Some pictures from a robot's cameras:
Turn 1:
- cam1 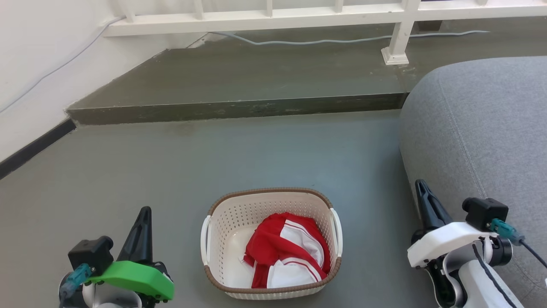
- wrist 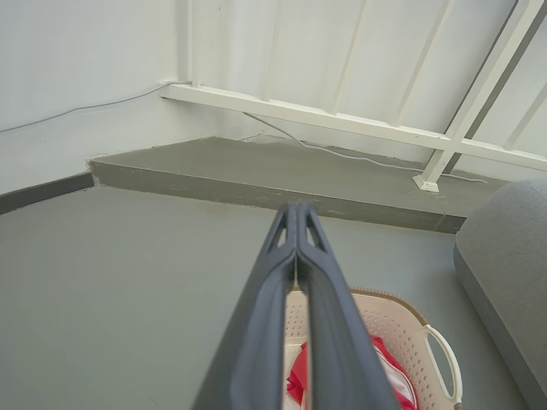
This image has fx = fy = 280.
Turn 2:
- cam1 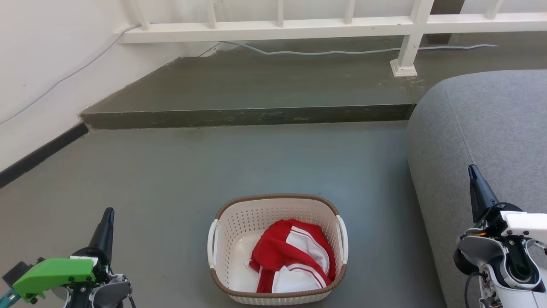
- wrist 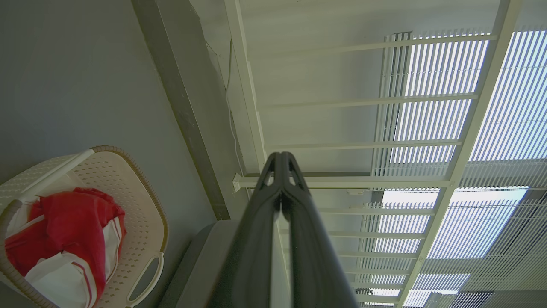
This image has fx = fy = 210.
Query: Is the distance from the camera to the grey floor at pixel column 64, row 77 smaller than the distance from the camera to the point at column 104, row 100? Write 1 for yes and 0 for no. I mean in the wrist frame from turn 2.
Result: 1
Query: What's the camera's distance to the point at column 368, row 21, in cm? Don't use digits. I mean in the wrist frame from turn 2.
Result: Seventy-seven centimetres.
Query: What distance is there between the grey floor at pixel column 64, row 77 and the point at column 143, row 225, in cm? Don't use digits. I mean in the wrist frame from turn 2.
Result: Thirty-four centimetres.
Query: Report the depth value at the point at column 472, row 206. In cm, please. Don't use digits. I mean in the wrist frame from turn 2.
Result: One hundred five centimetres.
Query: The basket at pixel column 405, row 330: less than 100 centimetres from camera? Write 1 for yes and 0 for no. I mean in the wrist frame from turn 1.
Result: 1
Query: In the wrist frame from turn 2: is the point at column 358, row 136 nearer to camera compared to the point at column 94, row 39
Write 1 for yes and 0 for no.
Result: 0
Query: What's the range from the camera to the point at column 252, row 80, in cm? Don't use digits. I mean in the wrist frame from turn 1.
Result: Ninety centimetres.
